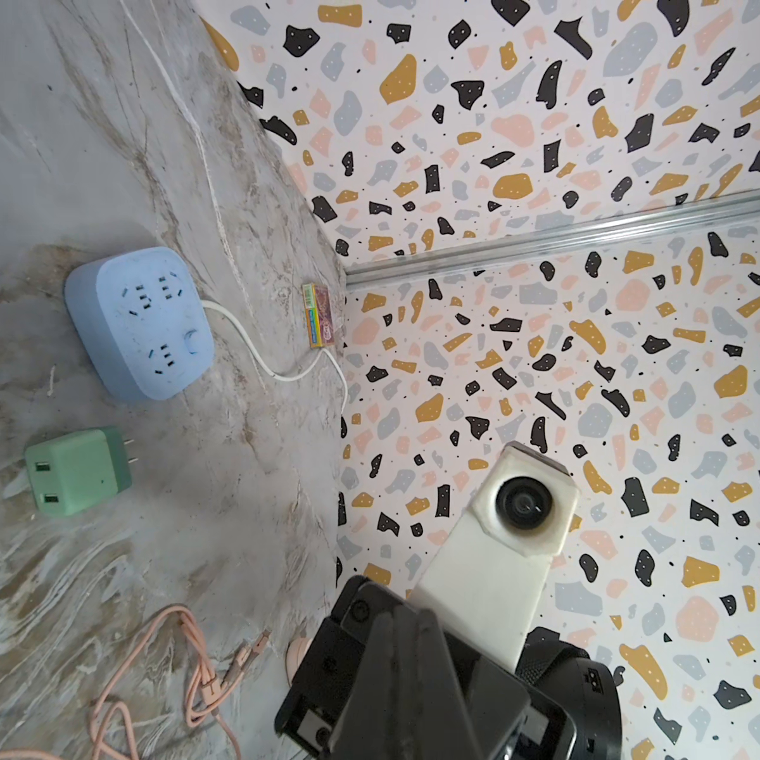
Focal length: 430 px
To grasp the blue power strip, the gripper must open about 94 mm.
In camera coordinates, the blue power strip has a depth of 293 mm.
